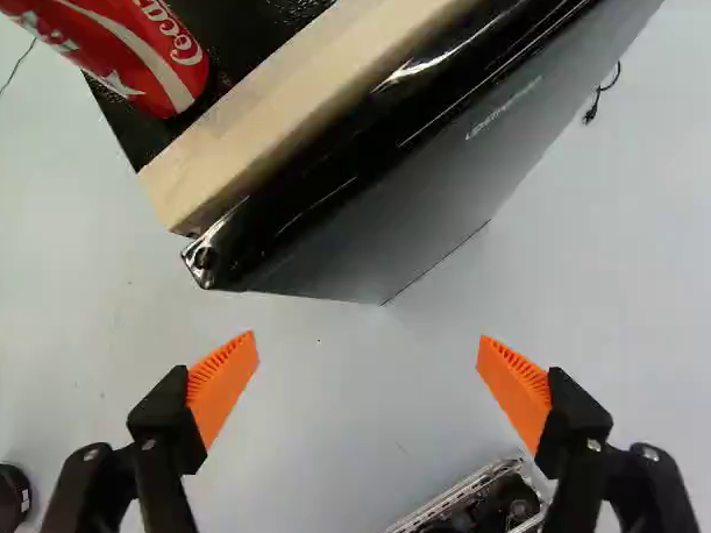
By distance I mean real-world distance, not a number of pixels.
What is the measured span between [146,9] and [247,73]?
0.057 metres

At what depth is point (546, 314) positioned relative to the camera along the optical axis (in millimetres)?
834

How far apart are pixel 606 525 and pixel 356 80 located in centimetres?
123.7

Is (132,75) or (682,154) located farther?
(682,154)

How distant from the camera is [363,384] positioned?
0.898 metres

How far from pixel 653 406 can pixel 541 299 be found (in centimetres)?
43.4

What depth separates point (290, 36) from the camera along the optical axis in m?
0.189

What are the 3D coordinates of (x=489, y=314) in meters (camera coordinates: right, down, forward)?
(0.432, 0.157, 0.865)

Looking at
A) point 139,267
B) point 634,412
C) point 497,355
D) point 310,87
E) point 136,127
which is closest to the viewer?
point 497,355

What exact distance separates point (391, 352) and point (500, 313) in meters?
0.372

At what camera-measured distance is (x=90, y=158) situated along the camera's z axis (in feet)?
4.382

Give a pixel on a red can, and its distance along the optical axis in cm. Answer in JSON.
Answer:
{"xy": [161, 63], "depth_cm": 16.2}

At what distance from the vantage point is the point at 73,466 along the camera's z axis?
94mm

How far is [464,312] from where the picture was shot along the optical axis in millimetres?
881

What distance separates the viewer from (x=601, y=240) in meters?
0.841

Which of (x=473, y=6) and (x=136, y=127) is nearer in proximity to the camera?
(x=473, y=6)

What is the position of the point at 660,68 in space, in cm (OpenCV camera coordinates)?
(104.0, -68.1, 88.5)

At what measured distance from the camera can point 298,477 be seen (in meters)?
0.886
